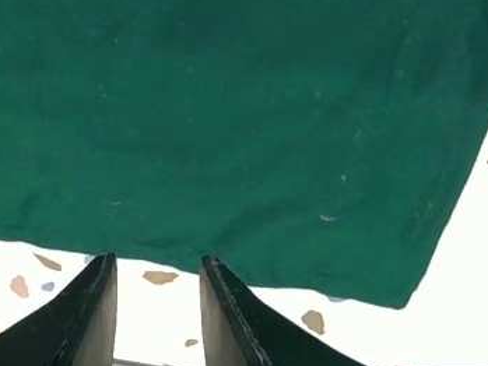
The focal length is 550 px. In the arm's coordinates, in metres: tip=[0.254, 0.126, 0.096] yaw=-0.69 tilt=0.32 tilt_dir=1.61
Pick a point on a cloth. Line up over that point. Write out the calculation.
Cloth: pixel (168, 60)
Spot straight below the gripper: (206, 120)
Offset right in the image ~ -0.015 m
Offset up in the image ~ 0.024 m
Image right, in the arm's axes = (cos(yaw), sin(yaw)) = (cos(-0.69), sin(-0.69)) = (0.771, -0.637)
Image up, in the arm's axes = (-sin(yaw), cos(yaw)) = (0.637, 0.771)
Move = offset right * image right + offset up * image up = -0.015 * (0.771, -0.637) + 0.024 * (0.637, 0.771) = (0.004, 0.028) m
Target = tip + move = (0.254, 0.126) + (0.004, 0.028) = (0.258, 0.154) m
Length of the move = sqrt(0.004**2 + 0.028**2) = 0.028 m
Lined up before the move (within 0.02 m)? 0.028 >= 0.02, so no
